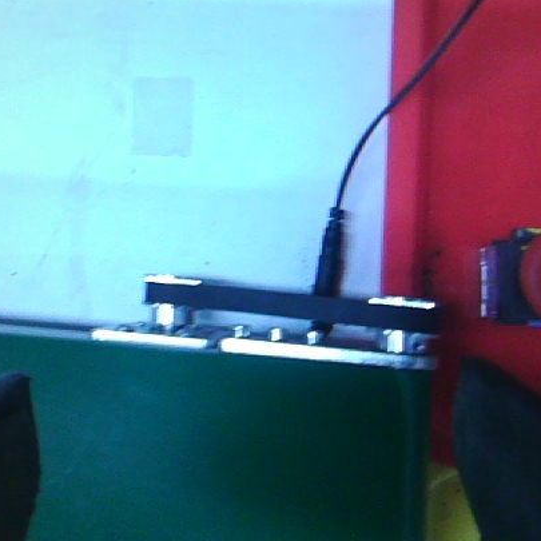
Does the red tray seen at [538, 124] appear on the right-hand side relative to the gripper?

yes

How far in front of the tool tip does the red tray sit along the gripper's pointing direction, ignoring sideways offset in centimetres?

around 21.5 cm

